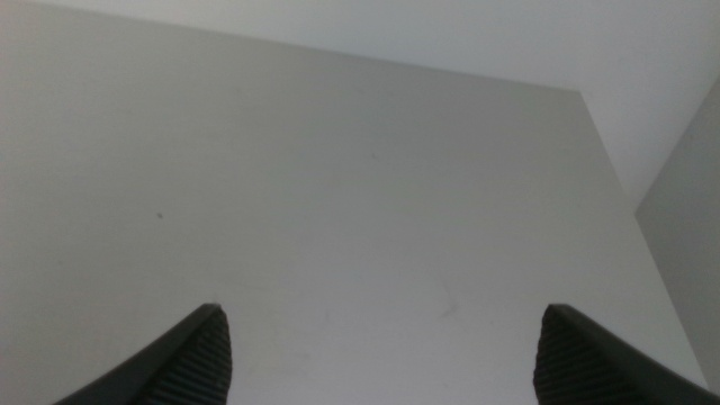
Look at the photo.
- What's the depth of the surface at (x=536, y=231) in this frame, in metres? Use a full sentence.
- The surface at (x=536, y=231) has a depth from the camera of 0.405m.
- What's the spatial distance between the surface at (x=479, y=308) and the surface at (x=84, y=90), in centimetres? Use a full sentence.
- A straight line from the surface at (x=479, y=308) to the surface at (x=84, y=90) would be 41.2cm long.
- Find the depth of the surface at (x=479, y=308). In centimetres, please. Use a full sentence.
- The surface at (x=479, y=308) has a depth from the camera of 33.3cm.
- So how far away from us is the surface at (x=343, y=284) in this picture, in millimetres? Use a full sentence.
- The distance from the camera to the surface at (x=343, y=284) is 336mm.
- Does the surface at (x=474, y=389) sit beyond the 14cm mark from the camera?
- Yes.
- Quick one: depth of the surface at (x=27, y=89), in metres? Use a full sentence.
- The range from the camera to the surface at (x=27, y=89) is 0.476m.
